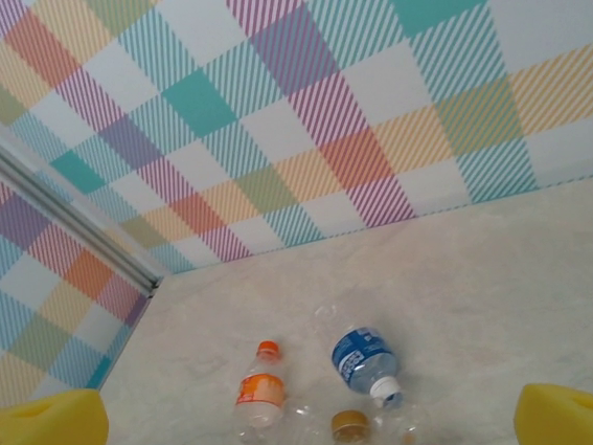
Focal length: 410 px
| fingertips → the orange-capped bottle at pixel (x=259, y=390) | 44.4 cm |
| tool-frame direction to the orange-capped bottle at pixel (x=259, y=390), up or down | down |
